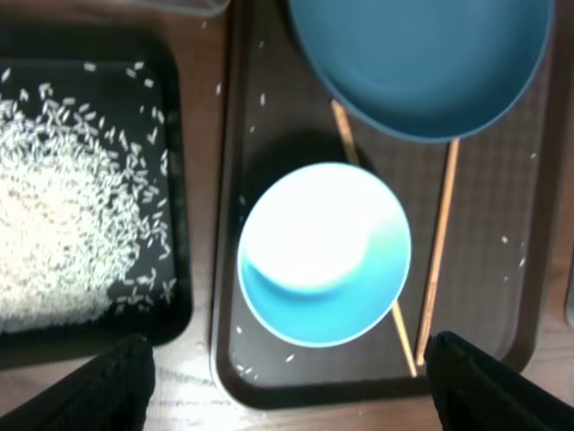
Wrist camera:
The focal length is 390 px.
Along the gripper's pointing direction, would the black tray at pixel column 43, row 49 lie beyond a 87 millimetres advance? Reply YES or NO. YES.
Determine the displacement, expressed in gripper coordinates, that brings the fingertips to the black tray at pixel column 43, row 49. Left: 14.7 centimetres, up: 6.0 centimetres, forward: 18.1 centimetres.
